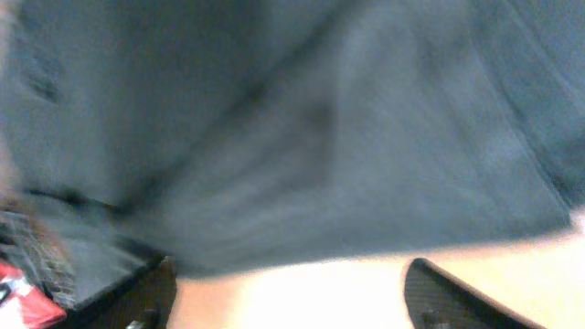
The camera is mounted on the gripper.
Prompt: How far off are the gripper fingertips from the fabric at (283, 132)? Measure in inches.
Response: Approximately 5.8 inches.

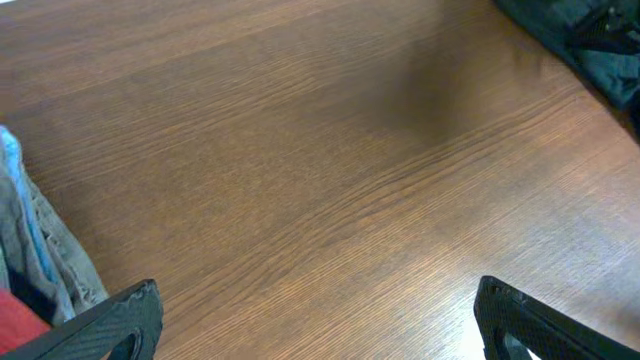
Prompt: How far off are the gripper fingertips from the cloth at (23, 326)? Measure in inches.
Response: Approximately 9.3 inches.

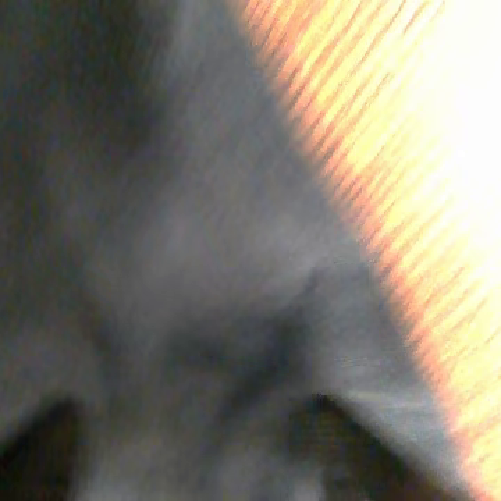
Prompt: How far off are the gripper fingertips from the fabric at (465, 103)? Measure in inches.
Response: Approximately 3.0 inches.

